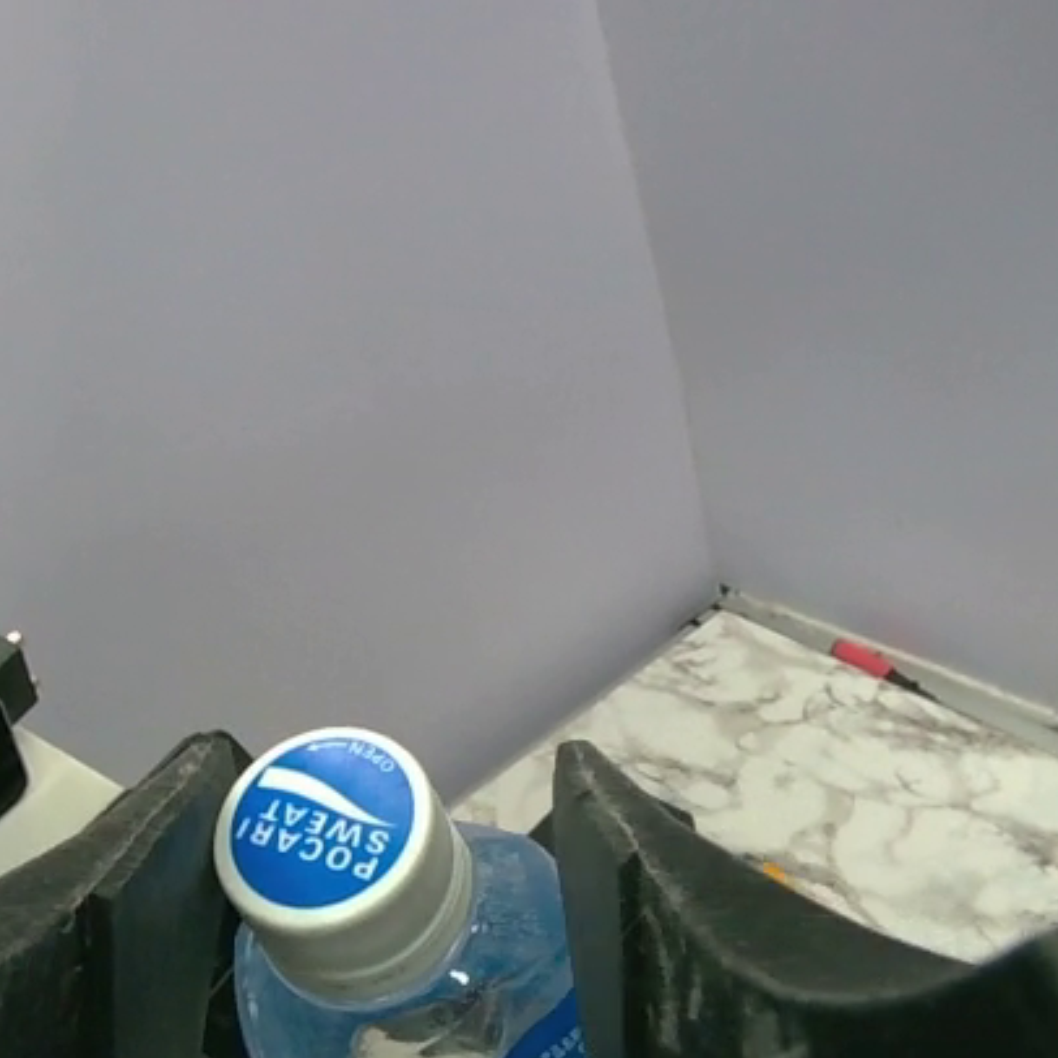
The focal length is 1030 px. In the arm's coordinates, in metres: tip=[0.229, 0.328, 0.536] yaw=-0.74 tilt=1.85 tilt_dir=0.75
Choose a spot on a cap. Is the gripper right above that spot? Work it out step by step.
Cap: at (340, 850)
Where the gripper would land: below the image
Error right in the image ≈ -0.003 m
Error up in the image ≈ -0.027 m (measured parallel to the ground, though from here the point appears above the landing spot)
Image right, in the arm's axes = (cos(yaw), sin(yaw)) = (cos(-0.74), sin(-0.74)) = (0.738, -0.674)
Image up, in the arm's axes = (-sin(yaw), cos(yaw)) = (0.674, 0.738)
Move = error right × image right + error up × image up = -0.003 × (0.738, -0.674) + (-0.027) × (0.674, 0.738) = (-0.020, -0.018) m
Target = tip + move = (0.229, 0.328) + (-0.020, -0.018) = (0.209, 0.310) m
Distance to move = √((-0.020)² + (-0.018)²) = 0.027 m
Lined up (within 0.02 m)? 0.027 ≥ 0.02, so no
